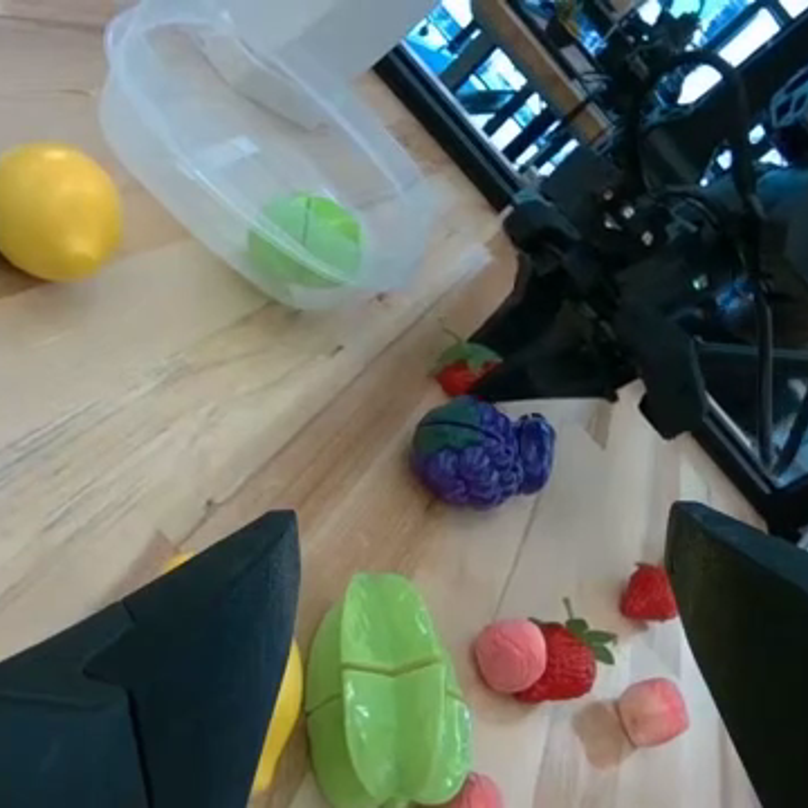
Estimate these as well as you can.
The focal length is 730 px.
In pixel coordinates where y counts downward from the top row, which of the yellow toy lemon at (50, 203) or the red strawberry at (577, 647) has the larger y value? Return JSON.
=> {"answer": "the red strawberry"}
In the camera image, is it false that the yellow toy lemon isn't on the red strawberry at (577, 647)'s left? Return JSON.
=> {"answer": "yes"}
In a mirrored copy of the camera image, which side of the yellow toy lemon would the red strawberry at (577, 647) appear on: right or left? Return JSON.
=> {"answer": "left"}
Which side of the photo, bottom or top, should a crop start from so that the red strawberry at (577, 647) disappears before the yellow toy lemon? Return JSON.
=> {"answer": "bottom"}
